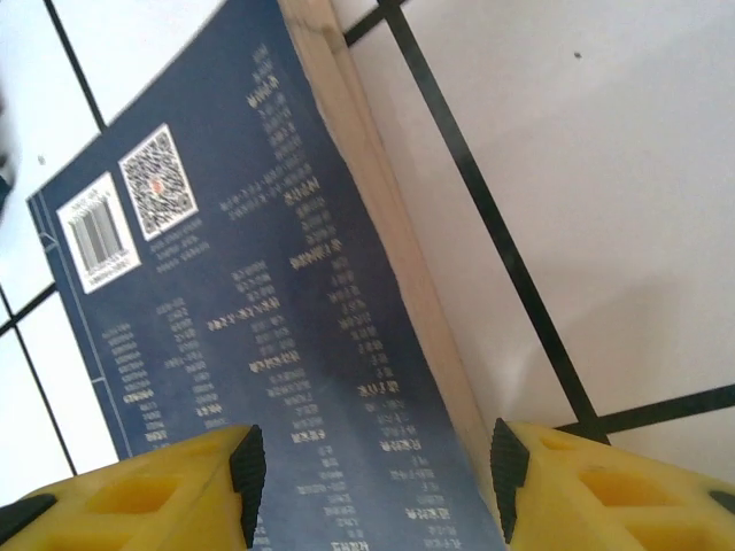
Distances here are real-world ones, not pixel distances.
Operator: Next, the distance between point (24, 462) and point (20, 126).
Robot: 15 centimetres
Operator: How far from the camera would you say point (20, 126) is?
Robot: 17 centimetres
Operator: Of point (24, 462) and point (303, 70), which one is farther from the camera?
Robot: point (24, 462)
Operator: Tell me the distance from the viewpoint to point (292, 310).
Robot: 11 centimetres
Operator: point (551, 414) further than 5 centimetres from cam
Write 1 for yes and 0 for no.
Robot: 1
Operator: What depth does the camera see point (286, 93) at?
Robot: 10 centimetres
